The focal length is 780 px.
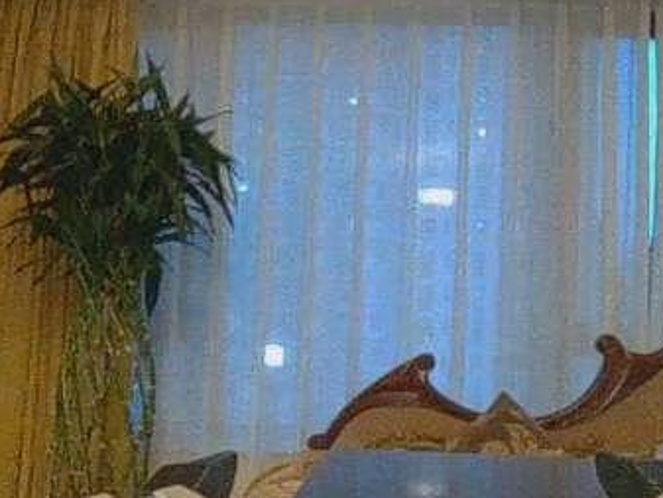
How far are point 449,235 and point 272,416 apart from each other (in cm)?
99.5

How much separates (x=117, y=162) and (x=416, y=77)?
1309mm

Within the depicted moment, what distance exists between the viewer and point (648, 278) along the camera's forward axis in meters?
2.932

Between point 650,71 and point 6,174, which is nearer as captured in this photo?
point 6,174

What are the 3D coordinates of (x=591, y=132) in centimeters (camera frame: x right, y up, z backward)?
(101.4, 45.2, -299.3)

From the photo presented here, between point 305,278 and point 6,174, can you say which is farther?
point 305,278

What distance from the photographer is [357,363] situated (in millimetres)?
3033

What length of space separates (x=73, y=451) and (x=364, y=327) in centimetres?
119.9

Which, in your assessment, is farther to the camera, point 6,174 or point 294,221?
point 294,221

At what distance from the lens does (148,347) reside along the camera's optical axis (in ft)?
7.834

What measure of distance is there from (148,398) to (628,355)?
4.839 ft

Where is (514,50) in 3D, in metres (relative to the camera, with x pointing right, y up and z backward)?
(0.721, 0.779, -3.048)

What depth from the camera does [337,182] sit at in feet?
10.147

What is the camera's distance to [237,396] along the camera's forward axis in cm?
306.8

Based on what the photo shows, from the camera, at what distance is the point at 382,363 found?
2998 mm

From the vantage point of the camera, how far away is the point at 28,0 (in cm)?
310.4

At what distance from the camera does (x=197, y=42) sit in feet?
10.445

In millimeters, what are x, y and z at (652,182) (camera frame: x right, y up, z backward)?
(1247, 260, -2956)

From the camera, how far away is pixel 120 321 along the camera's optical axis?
2.323 metres

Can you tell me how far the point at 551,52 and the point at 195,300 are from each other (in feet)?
5.606

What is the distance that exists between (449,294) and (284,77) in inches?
42.56
